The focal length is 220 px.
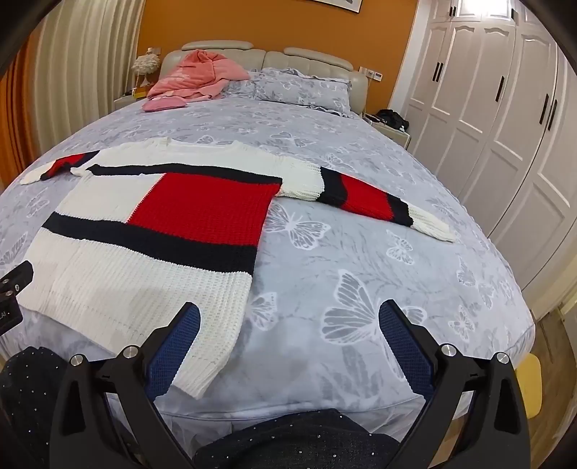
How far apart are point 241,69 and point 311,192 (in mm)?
1471

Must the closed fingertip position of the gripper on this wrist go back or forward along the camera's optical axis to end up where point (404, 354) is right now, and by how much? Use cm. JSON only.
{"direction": "back", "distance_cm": 5.2}

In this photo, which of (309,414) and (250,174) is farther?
(250,174)

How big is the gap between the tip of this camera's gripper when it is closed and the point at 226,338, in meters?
0.101

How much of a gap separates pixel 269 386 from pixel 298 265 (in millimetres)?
160

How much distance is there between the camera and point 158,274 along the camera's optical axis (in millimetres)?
230

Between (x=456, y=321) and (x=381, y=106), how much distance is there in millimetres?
2402

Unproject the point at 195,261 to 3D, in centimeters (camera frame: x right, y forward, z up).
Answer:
(-11.4, 25.5, -2.2)

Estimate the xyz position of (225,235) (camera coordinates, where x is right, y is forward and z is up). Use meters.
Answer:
(-0.087, 0.296, 0.011)

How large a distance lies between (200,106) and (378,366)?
1.259 metres

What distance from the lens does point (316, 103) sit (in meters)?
1.293

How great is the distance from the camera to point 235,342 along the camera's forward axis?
0.191 metres

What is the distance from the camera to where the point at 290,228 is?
1.143 feet

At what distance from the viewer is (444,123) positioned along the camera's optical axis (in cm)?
132.5

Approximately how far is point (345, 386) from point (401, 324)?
0.148m

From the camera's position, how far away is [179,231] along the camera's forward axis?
28.6 centimetres

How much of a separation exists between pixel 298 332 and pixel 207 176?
1.078 ft

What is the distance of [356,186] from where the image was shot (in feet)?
1.544

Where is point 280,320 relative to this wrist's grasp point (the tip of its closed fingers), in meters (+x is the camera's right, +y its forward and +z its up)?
(-0.011, 0.100, -0.046)

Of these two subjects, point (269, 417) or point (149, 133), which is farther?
point (149, 133)

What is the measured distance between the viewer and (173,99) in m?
0.893

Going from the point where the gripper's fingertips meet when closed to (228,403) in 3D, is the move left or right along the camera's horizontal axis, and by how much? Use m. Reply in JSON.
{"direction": "left", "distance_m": 0.055}

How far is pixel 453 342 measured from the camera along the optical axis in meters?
0.237

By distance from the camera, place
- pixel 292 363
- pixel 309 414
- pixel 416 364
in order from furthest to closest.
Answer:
pixel 292 363, pixel 309 414, pixel 416 364

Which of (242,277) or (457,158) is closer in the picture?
(242,277)

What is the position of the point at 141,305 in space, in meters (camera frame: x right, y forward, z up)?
(-0.162, 0.198, -0.068)

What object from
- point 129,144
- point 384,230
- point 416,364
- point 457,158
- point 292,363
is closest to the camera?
point 416,364
